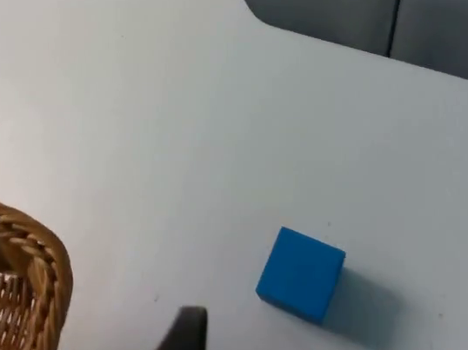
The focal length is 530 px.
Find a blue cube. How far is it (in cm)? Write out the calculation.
Position in the image: (300, 273)
Edge pixels: (266, 261), (334, 289)
Apparent size = sqrt((334 - 266)^2 + (289 - 261)^2) = 74 px
Real size ≈ 4.9 cm
Distance from the camera = focal length * real size / apparent size = 530 * 4.9 / 74 = 35.1 cm
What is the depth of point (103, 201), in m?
0.455
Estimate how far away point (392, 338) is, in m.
0.384
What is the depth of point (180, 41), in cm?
49.9
